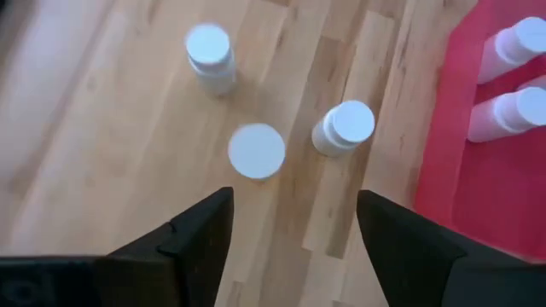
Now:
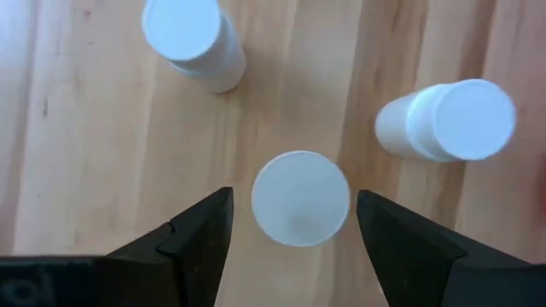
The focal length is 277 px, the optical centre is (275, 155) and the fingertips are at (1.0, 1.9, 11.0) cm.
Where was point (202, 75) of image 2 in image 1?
[209, 77]
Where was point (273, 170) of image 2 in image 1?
[243, 134]
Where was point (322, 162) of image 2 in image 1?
[272, 133]
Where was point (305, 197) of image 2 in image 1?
[260, 151]
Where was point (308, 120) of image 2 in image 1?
[269, 124]
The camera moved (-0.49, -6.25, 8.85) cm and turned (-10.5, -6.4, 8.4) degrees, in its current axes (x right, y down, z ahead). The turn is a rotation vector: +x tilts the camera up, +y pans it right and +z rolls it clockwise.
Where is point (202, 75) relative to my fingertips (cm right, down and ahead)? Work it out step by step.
In image 1: (209, 77)
Lens distortion: small
Corrected for the turn = (209, 77) rotated by (10.5, 6.4, -8.4) degrees = (223, 30)
Shift in y = 30 - 75 = -45 px
Pixels from centre = 30 - 155 = -125 px
Depth = (focal length · move down - pixels from centre · move ahead) / shift = (277 · (-6.25) - (-125) · 8.85) / (-45) = (-1731.25 - (-1106.25)) / (-45) = -625 / (-45) = 13.9 cm
Right of the camera = (x - centre x) · depth / focal length = (202 - 275) · 13.9 / 277 = -3.7 cm
Down from the camera = (y - centre y) · depth / focal length = (75 - 155) · 13.9 / 277 = -4.0 cm
From the fingertips = (right, down, depth) - fingertips = (-3.7, -4.0, 13.9) - (1.0, 1.9, 11.0) = (-4.7, -5.9, 2.9) cm
Between the fingers? no
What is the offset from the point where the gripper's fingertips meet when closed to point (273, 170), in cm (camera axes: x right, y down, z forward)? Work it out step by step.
In image 1: (243, 134)
Lens distortion: small
Corrected for the turn = (243, 134) rotated by (10.5, 6.4, -8.4) degrees = (267, 85)
Shift in y = 85 - 170 = -85 px
Pixels from centre = 85 - 155 = -70 px
Depth = (focal length · move down - pixels from centre · move ahead) / shift = (277 · (-6.25) - (-70) · 8.85) / (-85) = (-1731.25 - (-619.5)) / (-85) = -1111.75 / (-85) = 13.1 cm
Right of the camera = (x - centre x) · depth / focal length = (273 - 275) · 13.1 / 277 = -0.1 cm
Down from the camera = (y - centre y) · depth / focal length = (170 - 155) · 13.1 / 277 = 0.7 cm
From the fingertips = (right, down, depth) - fingertips = (-0.1, 0.7, 13.1) - (1.0, 1.9, 11.0) = (-1.1, -1.2, 2.1) cm
Between the fingers? no
